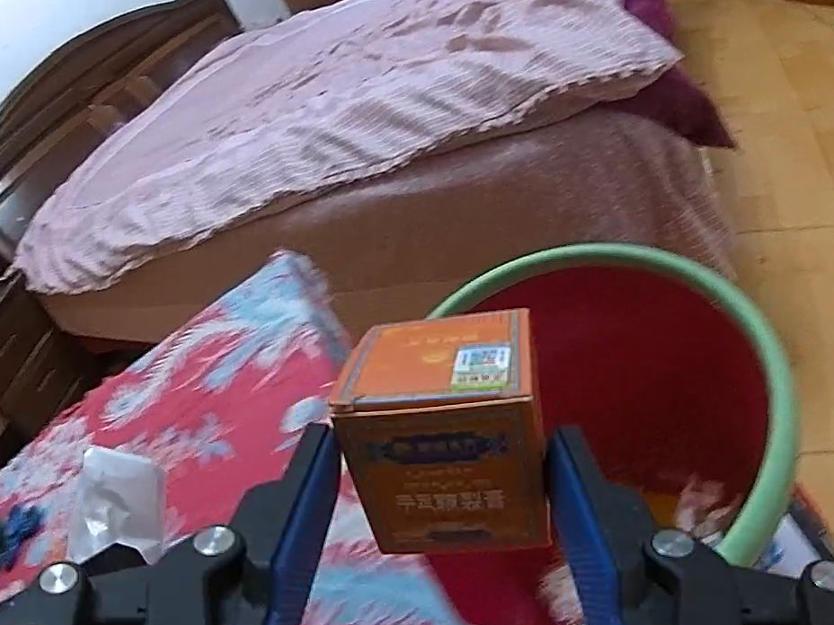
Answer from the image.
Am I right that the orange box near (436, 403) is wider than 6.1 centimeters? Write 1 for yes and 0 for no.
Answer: 0
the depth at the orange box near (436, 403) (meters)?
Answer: 0.111
